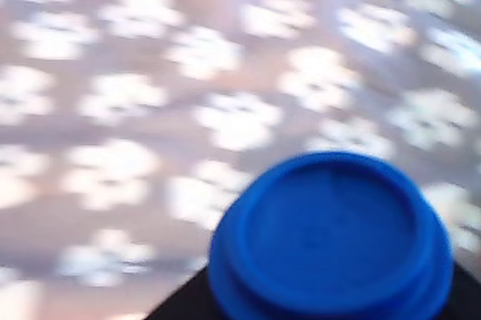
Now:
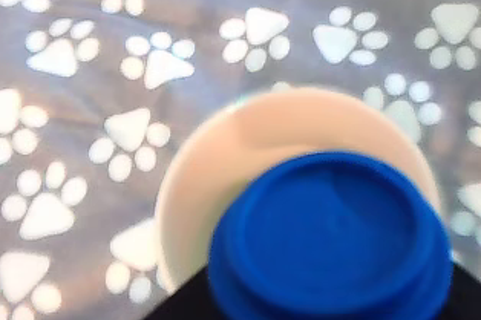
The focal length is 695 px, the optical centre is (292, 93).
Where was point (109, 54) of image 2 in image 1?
[414, 40]
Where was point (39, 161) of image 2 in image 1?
[345, 115]
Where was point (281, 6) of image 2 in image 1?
out of view
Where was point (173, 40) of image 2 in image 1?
[474, 42]
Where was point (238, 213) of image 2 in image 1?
on the gripper
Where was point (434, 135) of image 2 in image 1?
out of view
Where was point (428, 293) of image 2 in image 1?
on the gripper
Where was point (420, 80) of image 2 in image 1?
out of view
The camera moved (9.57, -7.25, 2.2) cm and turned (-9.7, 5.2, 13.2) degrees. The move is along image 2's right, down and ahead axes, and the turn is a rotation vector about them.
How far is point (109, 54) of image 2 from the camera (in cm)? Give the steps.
Match in image 1: (414, 40)
Lens distortion: small
Corrected for the turn = (414, 40) rotated by (9.7, -5.2, -13.2) degrees = (324, -99)
Parallax in x = 324 − 109 = 215 px
Pixels from centre = 324 − 292 = 32 px
Depth = (focal length × move right − pixels from centre × move ahead) / parallax = (695 × 9.57 − 32 × 2.2) / 215 = (6651.15 − 70.4) / 215 = 6580.75 / 215 = 30.6 cm
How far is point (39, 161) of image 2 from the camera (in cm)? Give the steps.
Match in image 1: (345, 115)
Lens distortion: small
Corrected for the turn = (345, 115) rotated by (9.7, -5.2, -13.2) degrees = (272, -8)
Parallax in x = 272 − 39 = 233 px
Pixels from centre = 272 − 292 = -20 px
Depth = (focal length × move right − pixels from centre × move ahead) / parallax = (695 × 9.57 − (-20) × 2.2) / 233 = (6651.15 − (-44)) / 233 = 6695.15 / 233 = 28.7 cm
